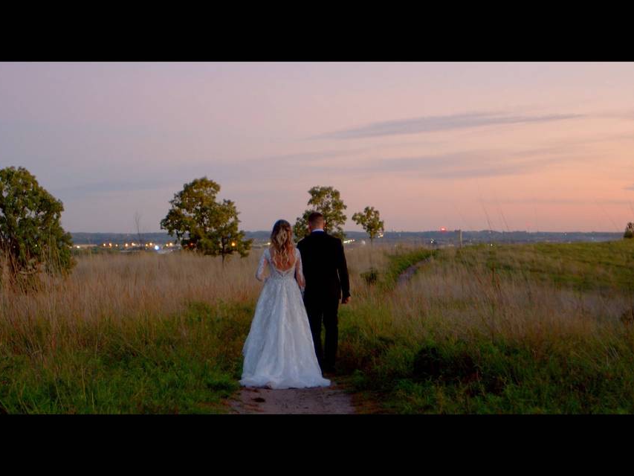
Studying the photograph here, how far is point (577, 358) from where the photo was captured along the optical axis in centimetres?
799

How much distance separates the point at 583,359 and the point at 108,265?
45.0 ft

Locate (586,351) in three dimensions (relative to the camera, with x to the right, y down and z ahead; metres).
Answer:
(3.39, 1.43, 8.23)

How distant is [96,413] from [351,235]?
882 inches

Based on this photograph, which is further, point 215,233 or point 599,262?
point 599,262

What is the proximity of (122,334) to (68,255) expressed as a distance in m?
3.88

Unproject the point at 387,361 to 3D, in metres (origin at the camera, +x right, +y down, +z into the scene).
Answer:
(1.03, 1.80, 9.53)

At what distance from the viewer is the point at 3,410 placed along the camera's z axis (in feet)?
22.0

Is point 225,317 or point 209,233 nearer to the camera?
point 225,317

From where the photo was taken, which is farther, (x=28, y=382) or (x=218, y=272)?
(x=218, y=272)

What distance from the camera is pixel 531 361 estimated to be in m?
8.10

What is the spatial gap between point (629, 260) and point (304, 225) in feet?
40.8

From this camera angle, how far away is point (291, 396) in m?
8.75

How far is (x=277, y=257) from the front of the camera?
10.2 m

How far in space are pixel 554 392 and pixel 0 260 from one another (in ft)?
29.8

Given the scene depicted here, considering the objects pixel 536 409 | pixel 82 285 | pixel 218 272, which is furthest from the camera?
pixel 218 272

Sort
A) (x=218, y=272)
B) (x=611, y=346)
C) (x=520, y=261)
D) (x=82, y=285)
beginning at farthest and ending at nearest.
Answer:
(x=520, y=261)
(x=218, y=272)
(x=82, y=285)
(x=611, y=346)

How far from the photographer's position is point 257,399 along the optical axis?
8.48 meters

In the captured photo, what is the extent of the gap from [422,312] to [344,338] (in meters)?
1.64

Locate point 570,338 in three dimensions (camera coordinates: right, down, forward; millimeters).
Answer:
(3368, 1329, 8687)

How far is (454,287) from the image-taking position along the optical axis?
14128 millimetres

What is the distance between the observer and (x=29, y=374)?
24.6ft

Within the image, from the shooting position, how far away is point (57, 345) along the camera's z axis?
9.15 metres
